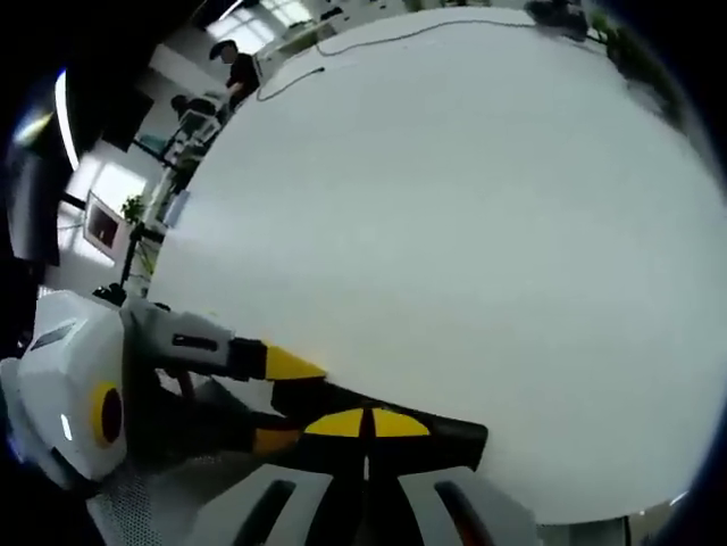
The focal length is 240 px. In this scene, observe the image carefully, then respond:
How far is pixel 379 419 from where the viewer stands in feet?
0.29

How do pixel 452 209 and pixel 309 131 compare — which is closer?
pixel 452 209

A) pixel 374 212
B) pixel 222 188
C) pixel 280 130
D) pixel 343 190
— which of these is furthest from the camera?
pixel 222 188

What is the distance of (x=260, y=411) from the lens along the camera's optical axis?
18.1 cm

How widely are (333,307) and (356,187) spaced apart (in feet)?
0.36

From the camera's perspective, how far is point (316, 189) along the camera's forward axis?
0.732 ft

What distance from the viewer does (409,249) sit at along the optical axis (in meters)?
0.16

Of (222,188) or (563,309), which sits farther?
(222,188)

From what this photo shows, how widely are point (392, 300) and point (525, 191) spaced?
0.12 meters

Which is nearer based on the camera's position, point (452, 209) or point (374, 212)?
point (452, 209)

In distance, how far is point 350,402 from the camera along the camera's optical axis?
136 millimetres

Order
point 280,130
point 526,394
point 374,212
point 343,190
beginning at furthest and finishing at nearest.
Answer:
point 280,130
point 343,190
point 374,212
point 526,394

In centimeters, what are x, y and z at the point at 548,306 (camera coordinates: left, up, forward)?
(-10.7, -0.8, 11.0)

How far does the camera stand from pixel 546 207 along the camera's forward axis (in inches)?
4.74

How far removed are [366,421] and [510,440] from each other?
3.46 inches

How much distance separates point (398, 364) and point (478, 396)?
0.05m

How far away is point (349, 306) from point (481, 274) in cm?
9.2

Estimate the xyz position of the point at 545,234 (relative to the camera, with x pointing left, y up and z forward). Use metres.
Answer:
(-0.116, 0.037, 0.118)

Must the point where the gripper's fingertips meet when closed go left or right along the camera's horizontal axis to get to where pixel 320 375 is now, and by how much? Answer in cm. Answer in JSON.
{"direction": "left", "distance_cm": 4.0}

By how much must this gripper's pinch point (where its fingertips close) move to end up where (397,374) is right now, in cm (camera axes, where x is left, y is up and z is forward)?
(-0.9, 0.5, 1.4)

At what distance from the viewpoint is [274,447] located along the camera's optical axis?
12.5 centimetres

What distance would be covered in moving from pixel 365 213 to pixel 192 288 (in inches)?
12.01

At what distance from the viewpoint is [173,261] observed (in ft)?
1.36

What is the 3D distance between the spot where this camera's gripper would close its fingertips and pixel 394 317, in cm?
4.7

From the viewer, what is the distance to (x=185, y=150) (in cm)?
135.3

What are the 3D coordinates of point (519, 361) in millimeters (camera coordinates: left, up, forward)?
(-87, -38, 111)

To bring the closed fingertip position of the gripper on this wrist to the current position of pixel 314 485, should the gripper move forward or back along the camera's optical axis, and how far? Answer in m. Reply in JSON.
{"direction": "back", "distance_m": 0.080}
